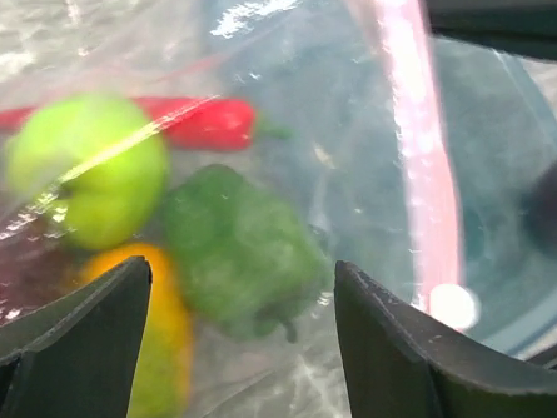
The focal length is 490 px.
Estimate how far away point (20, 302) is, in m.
0.195
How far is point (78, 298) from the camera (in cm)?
10.7
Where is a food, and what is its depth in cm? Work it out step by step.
Location: (100, 133)
Edges: (32, 114), (150, 211)
Apparent size = sqrt((150 - 32)**2 + (211 - 114)**2) = 153 px
True size ~ 7.0 cm
Depth = focal length * true size / apparent size = 490 * 7.0 / 153 = 22.4 cm
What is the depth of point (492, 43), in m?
0.204
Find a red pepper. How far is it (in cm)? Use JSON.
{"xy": [197, 124], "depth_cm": 26.8}
